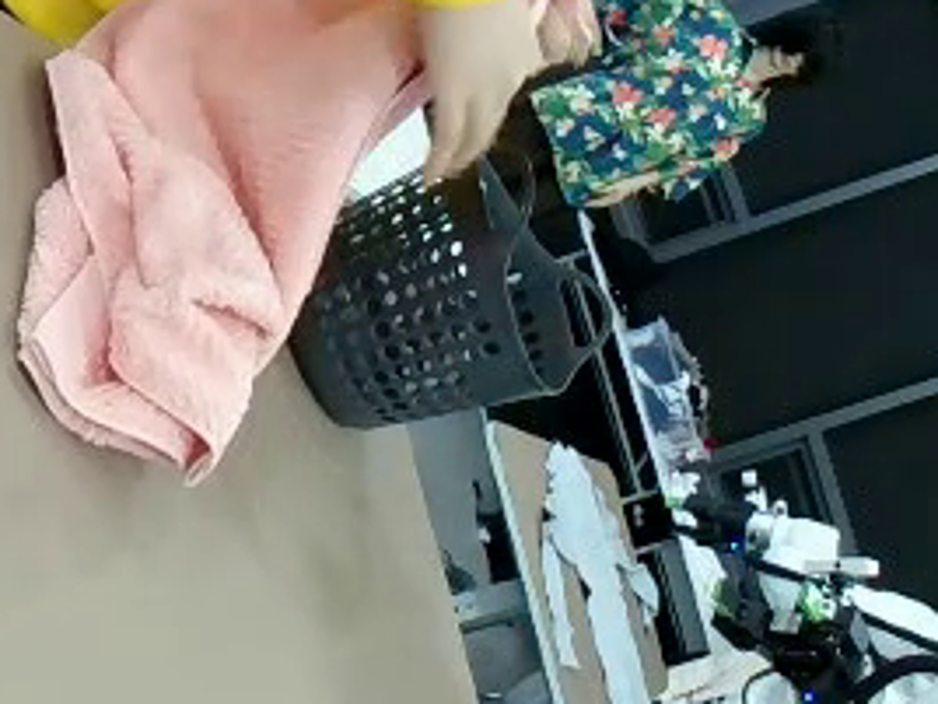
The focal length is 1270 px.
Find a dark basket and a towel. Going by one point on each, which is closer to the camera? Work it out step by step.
Dark basket: pixel (439, 313), depth ≈ 104.3 cm
Towel: pixel (222, 110), depth ≈ 83.6 cm
Compare the depths: 83.6 < 104.3
Closer to the camera: towel
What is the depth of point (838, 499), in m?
4.537
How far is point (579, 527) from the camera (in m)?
2.529
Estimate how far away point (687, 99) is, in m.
3.154
